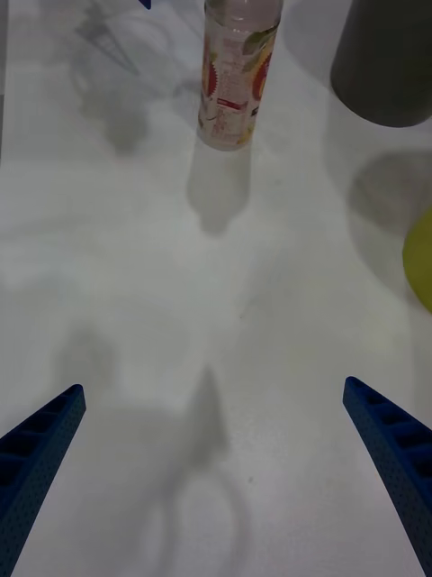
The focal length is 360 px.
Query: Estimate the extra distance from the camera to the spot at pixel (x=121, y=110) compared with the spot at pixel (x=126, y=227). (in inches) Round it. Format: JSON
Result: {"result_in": 2}
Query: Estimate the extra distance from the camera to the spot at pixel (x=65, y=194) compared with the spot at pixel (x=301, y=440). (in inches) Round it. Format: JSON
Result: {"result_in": 2}
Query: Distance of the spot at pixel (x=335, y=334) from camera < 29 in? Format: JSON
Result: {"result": true}
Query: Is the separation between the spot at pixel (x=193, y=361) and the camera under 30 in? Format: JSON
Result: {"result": true}
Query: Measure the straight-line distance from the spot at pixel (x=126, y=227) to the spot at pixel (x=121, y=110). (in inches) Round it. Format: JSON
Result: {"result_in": 6}
